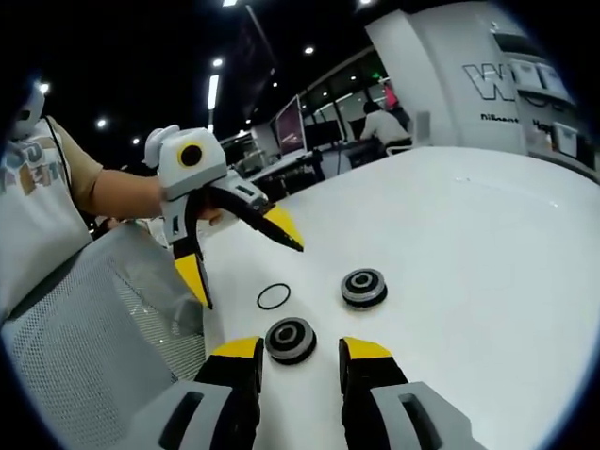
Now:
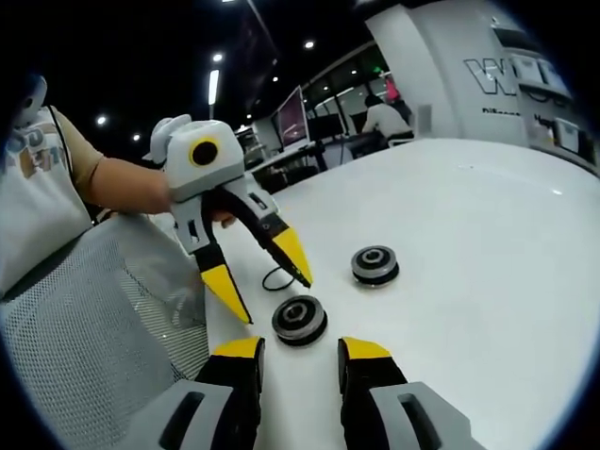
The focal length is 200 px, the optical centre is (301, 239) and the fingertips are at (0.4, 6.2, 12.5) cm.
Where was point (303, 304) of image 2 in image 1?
[293, 326]
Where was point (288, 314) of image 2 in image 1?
[279, 336]
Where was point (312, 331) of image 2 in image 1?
[303, 351]
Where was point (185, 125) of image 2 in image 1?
[174, 133]
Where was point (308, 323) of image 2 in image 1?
[299, 344]
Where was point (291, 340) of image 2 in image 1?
[284, 359]
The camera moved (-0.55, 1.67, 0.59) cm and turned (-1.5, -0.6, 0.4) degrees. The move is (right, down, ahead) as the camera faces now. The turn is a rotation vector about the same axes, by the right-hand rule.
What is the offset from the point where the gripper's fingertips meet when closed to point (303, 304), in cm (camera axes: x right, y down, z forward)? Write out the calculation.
Match in image 1: (293, 326)
Lens distortion: too large to triangulate
Depth ≈ 15.0 cm
Right of the camera = (x − centre x) × depth / focal length = (303 − 301) × 15.0 / 200 = 0.1 cm
Down from the camera = (y − centre y) × depth / focal length = (304 − 239) × 15.0 / 200 = 4.9 cm
From the fingertips = (right, down, depth) − fingertips = (0.1, 4.9, 15.0) − (0.4, 6.2, 12.5) = (-0.3, -1.3, 2.5) cm
Between the fingers? no
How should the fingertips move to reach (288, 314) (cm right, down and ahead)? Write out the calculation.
Match in image 1: (279, 336)
Lens distortion: too large to triangulate
Depth ≈ 14.6 cm
Right of the camera ≈ -1.0 cm
Down from the camera ≈ 5.8 cm
From the fingertips = (right, down, depth) − fingertips = (-1.0, 5.8, 14.6) − (0.4, 6.2, 12.5) = (-1.4, -0.4, 2.1) cm
Between the fingers? no
